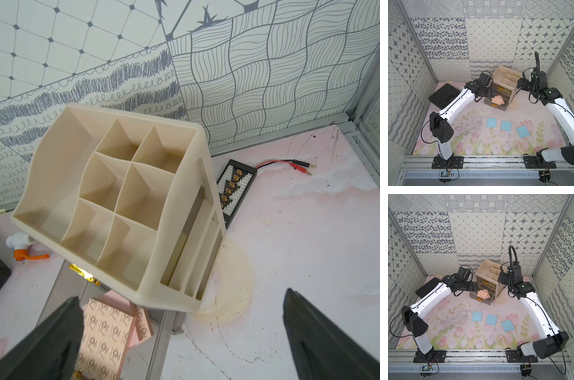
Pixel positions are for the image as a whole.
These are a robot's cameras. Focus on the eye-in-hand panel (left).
Right now, the black connector board at x=235, y=187 is 39.5 cm from the gripper tips.
